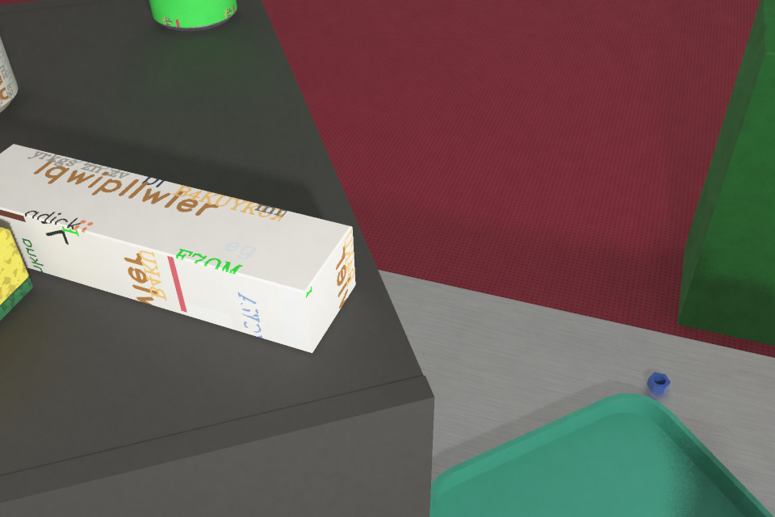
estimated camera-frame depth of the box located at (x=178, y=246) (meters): 0.346
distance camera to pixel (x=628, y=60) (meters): 3.096
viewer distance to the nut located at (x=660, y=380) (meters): 0.819
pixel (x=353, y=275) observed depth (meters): 0.375
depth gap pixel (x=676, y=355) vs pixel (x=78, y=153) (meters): 0.377
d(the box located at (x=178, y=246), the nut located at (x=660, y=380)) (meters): 0.620
